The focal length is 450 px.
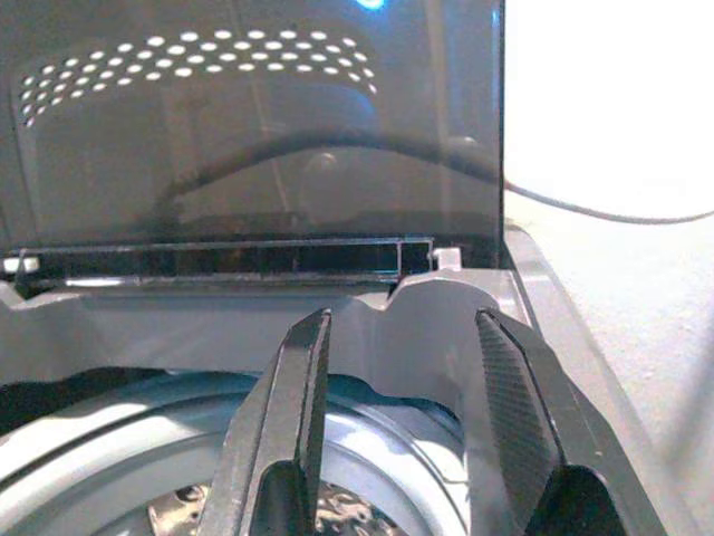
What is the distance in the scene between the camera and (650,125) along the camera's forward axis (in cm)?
41.1

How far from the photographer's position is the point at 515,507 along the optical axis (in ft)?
0.258

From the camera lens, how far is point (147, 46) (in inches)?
11.63

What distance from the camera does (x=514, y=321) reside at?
0.102 meters

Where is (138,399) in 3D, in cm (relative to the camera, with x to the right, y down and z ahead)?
(-20.0, 12.4, 41.0)

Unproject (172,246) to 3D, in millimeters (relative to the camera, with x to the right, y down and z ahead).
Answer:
(-137, -12, 332)

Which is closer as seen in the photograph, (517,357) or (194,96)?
(517,357)

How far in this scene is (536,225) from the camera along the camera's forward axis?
0.449 meters

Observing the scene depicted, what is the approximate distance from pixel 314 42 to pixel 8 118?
241 millimetres

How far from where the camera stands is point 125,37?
29.6 centimetres

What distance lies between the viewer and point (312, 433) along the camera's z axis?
7.6 centimetres

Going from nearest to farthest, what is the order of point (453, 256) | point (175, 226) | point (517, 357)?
point (517, 357) < point (453, 256) < point (175, 226)

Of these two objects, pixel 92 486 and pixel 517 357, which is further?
pixel 92 486

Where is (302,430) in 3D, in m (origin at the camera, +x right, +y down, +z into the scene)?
(-0.009, 0.027, 0.073)

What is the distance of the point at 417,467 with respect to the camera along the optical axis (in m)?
0.303

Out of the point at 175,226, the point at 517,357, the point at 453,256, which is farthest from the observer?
the point at 175,226

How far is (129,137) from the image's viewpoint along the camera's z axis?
320mm

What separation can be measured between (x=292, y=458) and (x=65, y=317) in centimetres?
35.7

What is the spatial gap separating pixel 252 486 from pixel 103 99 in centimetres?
33.2

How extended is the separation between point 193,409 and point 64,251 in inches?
6.83

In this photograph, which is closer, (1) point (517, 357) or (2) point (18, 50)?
(1) point (517, 357)

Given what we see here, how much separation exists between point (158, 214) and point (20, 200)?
0.120m

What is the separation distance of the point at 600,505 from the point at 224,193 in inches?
11.60
